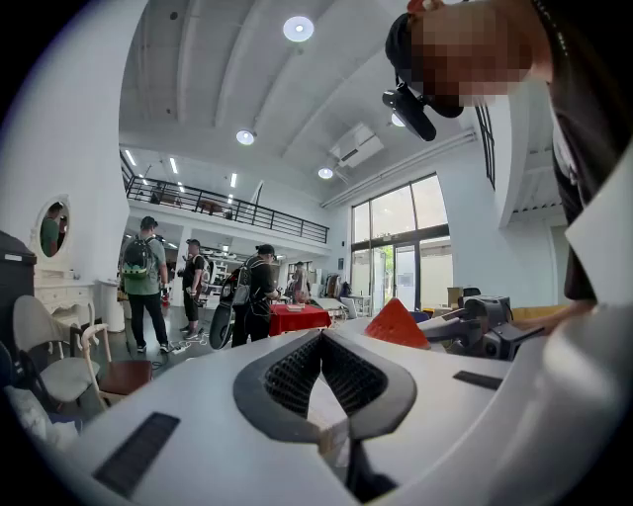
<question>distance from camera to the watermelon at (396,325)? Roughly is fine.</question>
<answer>It's roughly 16 cm from the lens.</answer>
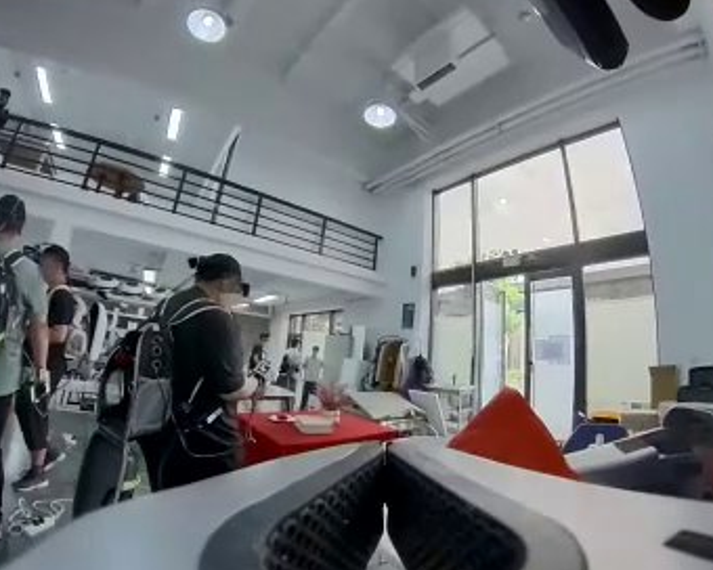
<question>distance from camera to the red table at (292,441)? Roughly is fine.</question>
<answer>It's roughly 132 cm from the lens.</answer>
